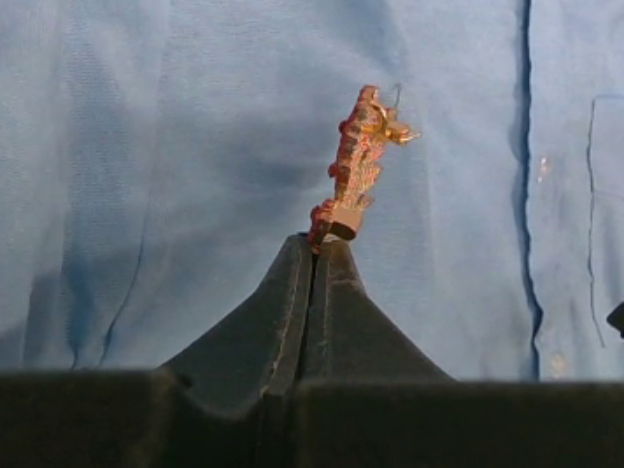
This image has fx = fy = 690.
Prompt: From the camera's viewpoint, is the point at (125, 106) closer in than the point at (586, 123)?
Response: yes

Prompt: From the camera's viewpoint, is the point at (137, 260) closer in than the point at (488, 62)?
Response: yes

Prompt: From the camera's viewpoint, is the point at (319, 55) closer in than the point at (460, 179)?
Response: yes

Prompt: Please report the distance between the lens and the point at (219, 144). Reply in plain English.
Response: The distance from the camera to the point at (219, 144) is 18.6 centimetres.

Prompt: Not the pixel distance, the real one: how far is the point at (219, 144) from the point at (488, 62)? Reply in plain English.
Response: Going straight from the point at (219, 144) to the point at (488, 62) covers 12.6 centimetres.

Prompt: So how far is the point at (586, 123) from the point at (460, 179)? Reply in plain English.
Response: The direct distance between the point at (586, 123) and the point at (460, 179) works out to 9.7 centimetres.

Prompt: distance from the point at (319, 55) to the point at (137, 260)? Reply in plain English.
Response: The Euclidean distance from the point at (319, 55) to the point at (137, 260) measures 7.8 centimetres.

